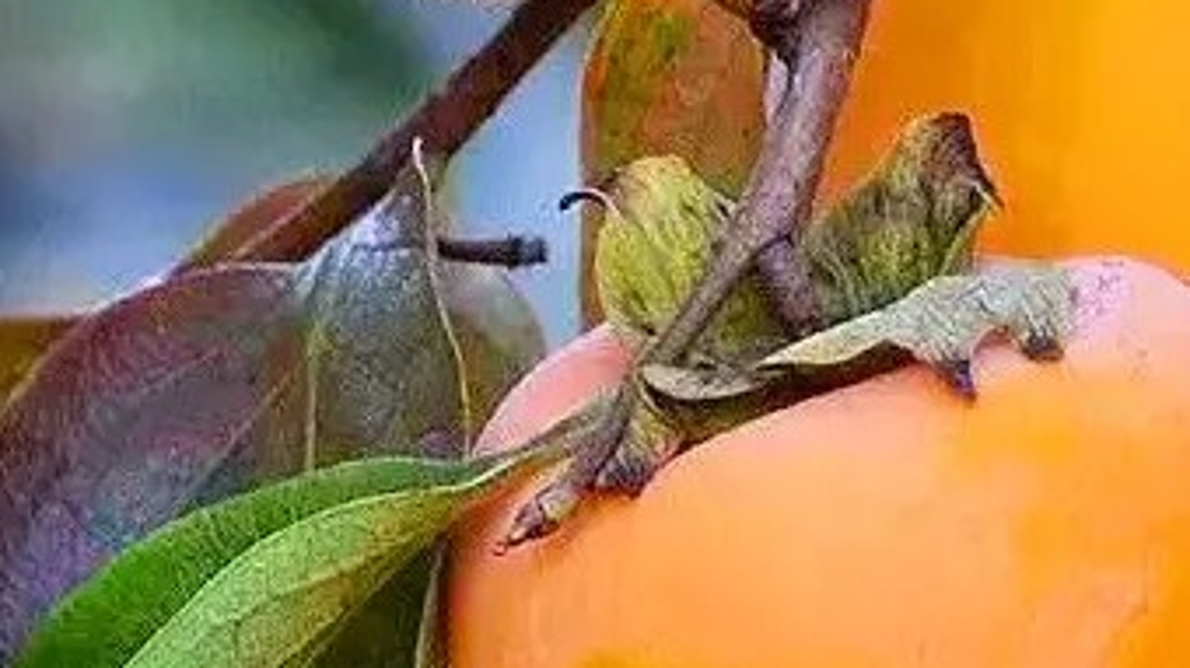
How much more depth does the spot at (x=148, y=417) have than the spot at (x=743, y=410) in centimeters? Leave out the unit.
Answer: 7.3
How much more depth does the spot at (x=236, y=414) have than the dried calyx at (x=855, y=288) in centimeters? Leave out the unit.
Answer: 5.9
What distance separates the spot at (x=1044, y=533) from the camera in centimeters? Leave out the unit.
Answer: 35.1
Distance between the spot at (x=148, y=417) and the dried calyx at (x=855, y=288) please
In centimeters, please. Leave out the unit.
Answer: 9.0
